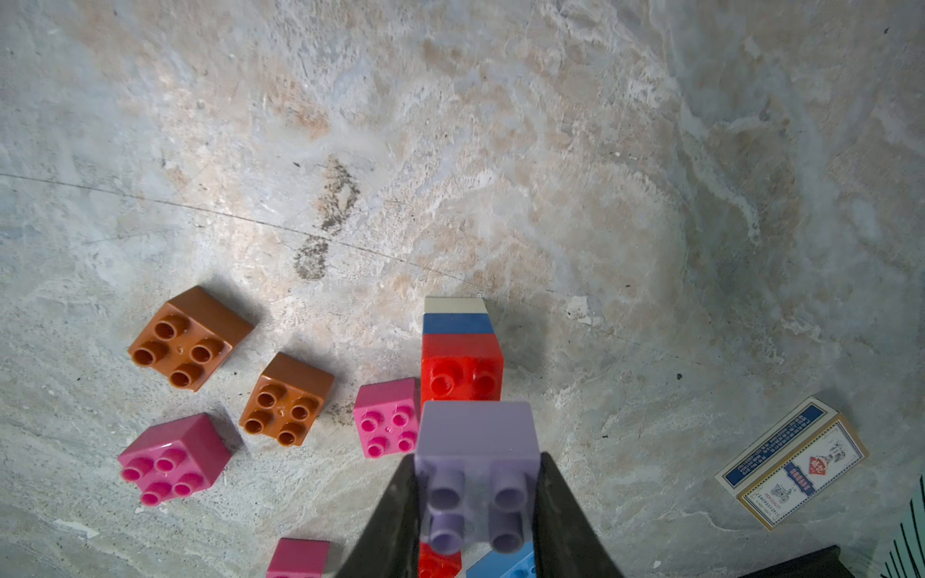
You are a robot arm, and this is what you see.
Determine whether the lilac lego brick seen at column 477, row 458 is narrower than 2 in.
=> Yes.
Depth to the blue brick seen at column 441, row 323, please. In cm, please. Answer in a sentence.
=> From the lens, the blue brick seen at column 441, row 323 is about 14.6 cm away.
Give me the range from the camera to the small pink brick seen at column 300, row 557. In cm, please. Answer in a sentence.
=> The small pink brick seen at column 300, row 557 sits 20.9 cm from the camera.
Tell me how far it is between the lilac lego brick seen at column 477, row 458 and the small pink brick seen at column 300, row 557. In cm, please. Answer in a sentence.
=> Taking depth into account, the lilac lego brick seen at column 477, row 458 and the small pink brick seen at column 300, row 557 are 21.1 cm apart.
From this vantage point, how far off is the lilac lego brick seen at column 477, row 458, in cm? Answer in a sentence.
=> The lilac lego brick seen at column 477, row 458 lies at roughly 7.9 cm from the camera.
